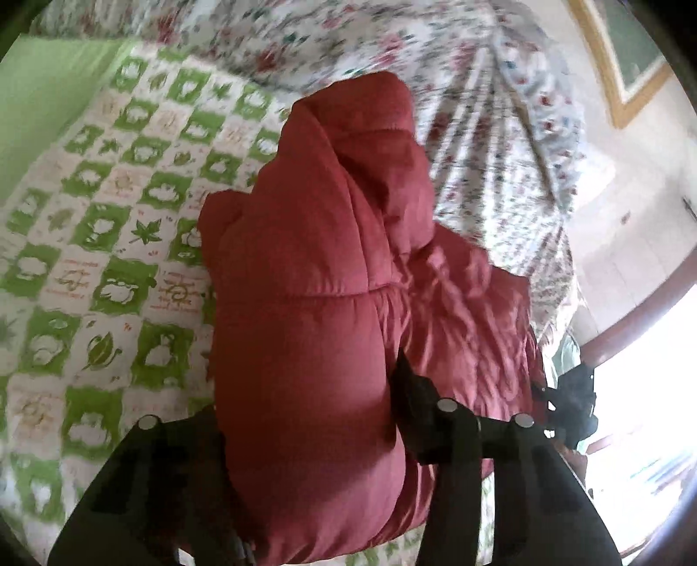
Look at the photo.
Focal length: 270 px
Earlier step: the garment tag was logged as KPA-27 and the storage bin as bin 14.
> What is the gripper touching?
It appears to be holding a dark red padded garment between its black fingers.
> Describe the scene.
A wrist-style camera looks over a bed-like surface with a green and white checked cloth and floral fabric behind it. A dark red padded item fills the middle of the view, with black gripper fingers at the bottom. Another black device is at the right, near a bright area and a pale wall with a framed item.
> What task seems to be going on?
Handling or folding a garment
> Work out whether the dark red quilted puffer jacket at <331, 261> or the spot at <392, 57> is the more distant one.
The spot at <392, 57>.
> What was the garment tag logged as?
The garment tag was logged as KPA-27.
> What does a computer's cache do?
It keeps frequently used data close at hand so it can be accessed faster.
